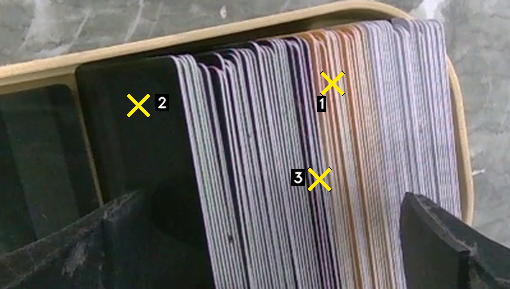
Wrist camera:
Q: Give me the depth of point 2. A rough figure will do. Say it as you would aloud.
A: Fourteen centimetres
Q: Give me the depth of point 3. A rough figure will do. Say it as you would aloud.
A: Fourteen centimetres
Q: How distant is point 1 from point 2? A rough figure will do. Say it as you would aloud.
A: Five centimetres
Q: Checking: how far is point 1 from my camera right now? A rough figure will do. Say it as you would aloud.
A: Fourteen centimetres
